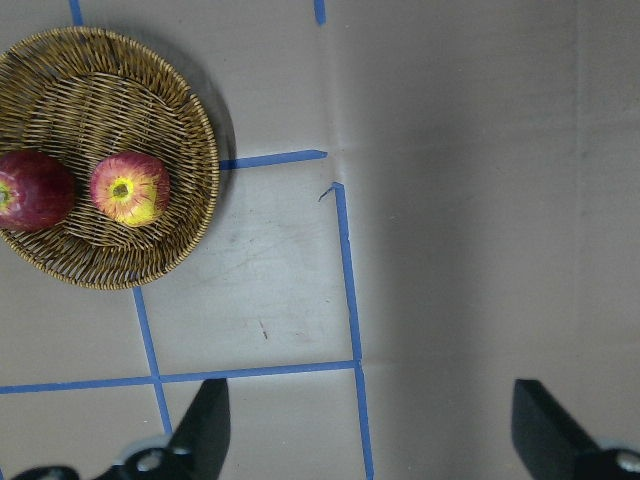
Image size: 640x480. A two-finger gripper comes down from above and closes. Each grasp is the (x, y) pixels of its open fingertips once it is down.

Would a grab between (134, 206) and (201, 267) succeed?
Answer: No

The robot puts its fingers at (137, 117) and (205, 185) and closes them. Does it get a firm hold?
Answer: No

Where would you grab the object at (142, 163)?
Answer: [[119, 140], [154, 232]]

